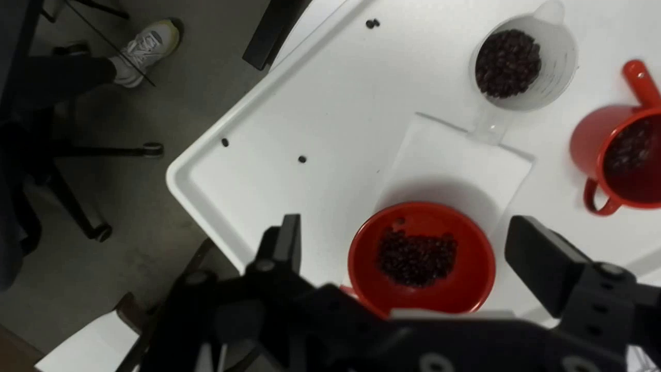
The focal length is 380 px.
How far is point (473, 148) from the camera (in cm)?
44.3
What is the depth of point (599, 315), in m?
0.09
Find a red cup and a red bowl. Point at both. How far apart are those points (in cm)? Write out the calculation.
Red cup: pixel (594, 137), depth ≈ 37.2 cm
Red bowl: pixel (465, 279), depth ≈ 46.8 cm
Gap in the image plane ≈ 18.7 cm
Depth gap = 46.8 - 37.2 = 9.6 cm
Straight-line distance = √(gap in the image plane² + depth gap²) = √(18.7² + 9.6²) = 21.0 cm
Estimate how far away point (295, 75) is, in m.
0.46
